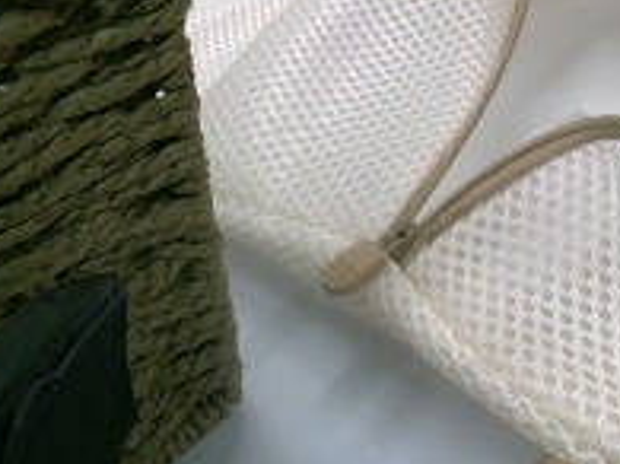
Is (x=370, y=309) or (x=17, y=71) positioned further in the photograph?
(x=370, y=309)

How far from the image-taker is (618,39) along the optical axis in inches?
11.96

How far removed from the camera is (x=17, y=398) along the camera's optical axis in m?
0.07

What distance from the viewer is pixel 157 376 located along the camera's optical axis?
0.14 m

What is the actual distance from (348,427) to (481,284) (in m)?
0.05

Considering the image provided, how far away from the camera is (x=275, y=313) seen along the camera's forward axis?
19.4 cm

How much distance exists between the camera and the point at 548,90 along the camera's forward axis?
10.90 inches

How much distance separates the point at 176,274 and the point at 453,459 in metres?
0.08

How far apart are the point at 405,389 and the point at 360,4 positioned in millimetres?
127

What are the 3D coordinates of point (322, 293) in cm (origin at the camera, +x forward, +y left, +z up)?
(19.7, -0.4, -1.8)

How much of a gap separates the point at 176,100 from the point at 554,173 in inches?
4.56

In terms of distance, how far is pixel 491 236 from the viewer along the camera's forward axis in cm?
18.2

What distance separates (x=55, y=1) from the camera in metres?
0.09

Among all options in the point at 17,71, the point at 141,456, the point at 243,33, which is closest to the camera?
the point at 17,71

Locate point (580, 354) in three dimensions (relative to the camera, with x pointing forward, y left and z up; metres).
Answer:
(0.163, -0.065, -0.030)

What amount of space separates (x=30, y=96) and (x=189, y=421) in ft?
0.30

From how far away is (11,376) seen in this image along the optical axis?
67 mm

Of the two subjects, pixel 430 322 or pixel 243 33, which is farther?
pixel 243 33

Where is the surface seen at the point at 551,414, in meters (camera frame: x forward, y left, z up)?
(0.157, -0.056, -0.042)

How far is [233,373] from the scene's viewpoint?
16.0cm

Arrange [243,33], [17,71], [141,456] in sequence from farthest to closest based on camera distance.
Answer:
[243,33]
[141,456]
[17,71]

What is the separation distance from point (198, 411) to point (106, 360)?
0.08 m

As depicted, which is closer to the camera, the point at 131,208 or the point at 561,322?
the point at 131,208
